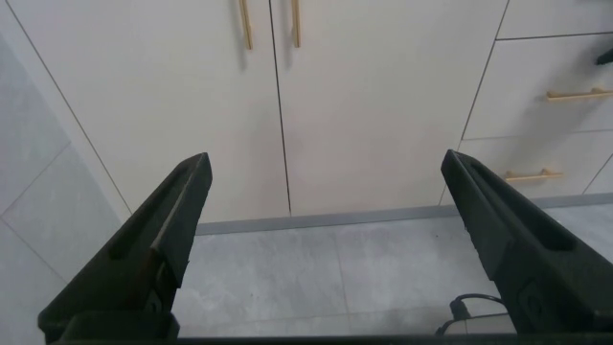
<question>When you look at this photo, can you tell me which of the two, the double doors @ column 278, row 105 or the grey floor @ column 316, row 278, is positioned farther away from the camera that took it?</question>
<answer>grey floor</answer>
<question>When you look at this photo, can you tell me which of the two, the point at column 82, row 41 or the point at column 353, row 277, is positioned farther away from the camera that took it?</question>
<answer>point at column 353, row 277</answer>
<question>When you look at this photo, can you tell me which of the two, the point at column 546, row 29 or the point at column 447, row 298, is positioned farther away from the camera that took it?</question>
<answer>point at column 447, row 298</answer>
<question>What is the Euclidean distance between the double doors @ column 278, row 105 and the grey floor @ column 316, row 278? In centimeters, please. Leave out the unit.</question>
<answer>47.8</answer>
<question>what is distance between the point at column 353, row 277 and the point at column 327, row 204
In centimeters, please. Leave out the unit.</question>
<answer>21.1</answer>
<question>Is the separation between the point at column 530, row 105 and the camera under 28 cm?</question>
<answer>Nope.</answer>
